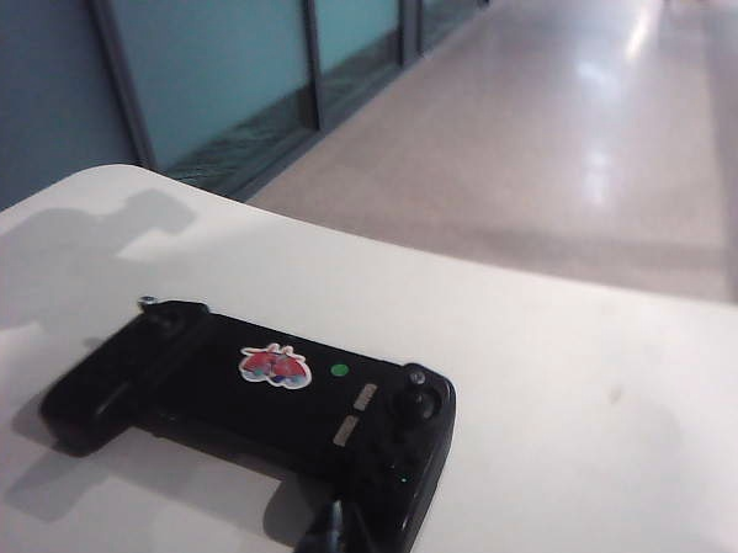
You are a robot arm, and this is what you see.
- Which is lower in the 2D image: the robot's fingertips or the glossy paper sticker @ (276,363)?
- The robot's fingertips are lower in the 2D image.
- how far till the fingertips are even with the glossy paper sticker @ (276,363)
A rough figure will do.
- About 0.20 m along the axis.
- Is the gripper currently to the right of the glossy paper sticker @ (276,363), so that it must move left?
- yes
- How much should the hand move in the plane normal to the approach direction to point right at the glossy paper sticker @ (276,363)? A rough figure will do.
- You'd move 0.06 m left and 0.13 m down.
